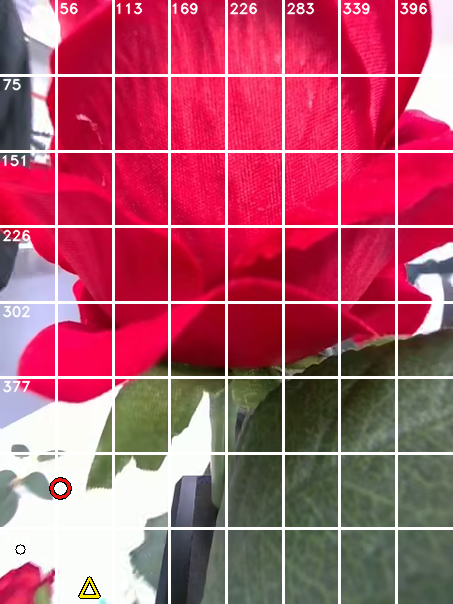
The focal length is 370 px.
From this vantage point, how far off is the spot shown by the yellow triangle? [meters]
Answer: 0.40 m
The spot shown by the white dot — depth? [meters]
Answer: 0.42 m
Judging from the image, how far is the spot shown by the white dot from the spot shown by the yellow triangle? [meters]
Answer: 0.09 m
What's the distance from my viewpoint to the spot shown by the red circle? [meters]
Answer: 0.51 m
